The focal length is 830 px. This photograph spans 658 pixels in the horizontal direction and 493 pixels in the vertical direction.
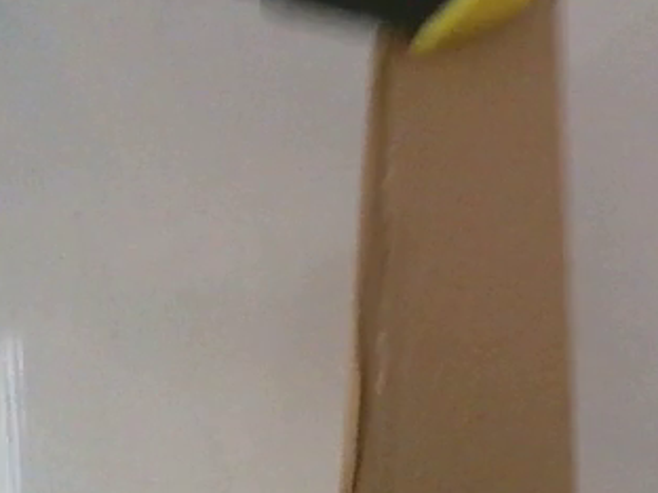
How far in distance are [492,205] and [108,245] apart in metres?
0.23

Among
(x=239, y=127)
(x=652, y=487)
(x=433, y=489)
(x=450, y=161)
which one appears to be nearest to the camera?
(x=433, y=489)

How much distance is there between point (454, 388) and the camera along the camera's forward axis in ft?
0.60

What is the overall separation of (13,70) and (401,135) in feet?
0.95

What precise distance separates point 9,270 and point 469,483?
0.27m

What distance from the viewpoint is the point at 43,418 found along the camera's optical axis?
35.4cm

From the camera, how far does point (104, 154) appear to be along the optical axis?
1.320 feet

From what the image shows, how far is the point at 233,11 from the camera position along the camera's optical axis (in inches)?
17.02

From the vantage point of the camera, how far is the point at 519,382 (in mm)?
186

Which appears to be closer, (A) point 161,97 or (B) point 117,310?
(B) point 117,310

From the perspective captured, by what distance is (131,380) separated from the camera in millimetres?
358

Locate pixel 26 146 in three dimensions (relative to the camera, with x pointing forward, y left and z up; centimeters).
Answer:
(40.7, 14.1, 4.7)

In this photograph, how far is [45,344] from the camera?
36.7 cm

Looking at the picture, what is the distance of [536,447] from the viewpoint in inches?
7.15

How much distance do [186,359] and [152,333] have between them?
0.062 feet

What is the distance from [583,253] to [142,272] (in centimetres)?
19.8

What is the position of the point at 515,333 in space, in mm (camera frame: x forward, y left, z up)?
(190, -44, -21)

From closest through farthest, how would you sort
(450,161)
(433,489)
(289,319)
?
1. (433,489)
2. (450,161)
3. (289,319)

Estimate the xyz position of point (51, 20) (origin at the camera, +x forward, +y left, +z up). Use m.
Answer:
(0.436, 0.138, 0.114)

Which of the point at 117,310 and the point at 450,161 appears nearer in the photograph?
the point at 450,161

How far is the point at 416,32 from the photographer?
0.20m

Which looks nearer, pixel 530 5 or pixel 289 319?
pixel 530 5

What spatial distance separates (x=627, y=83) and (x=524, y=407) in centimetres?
27.2
